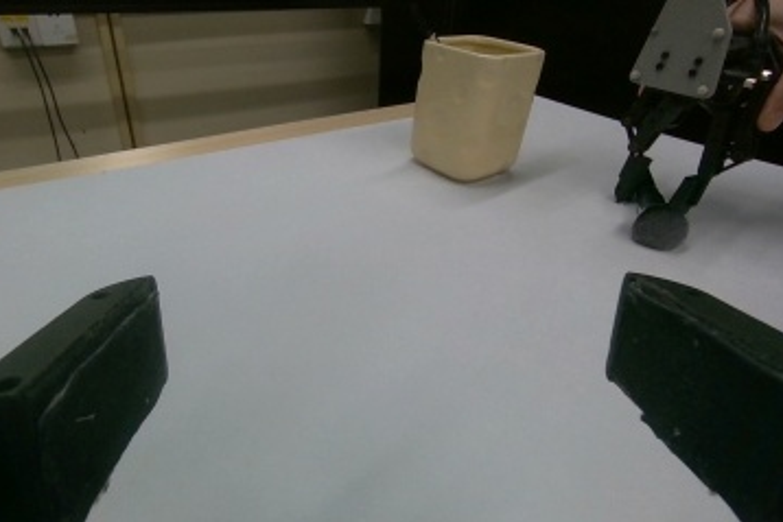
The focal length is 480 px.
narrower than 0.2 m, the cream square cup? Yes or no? Yes.
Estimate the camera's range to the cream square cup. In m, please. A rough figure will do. Around 0.37 m.
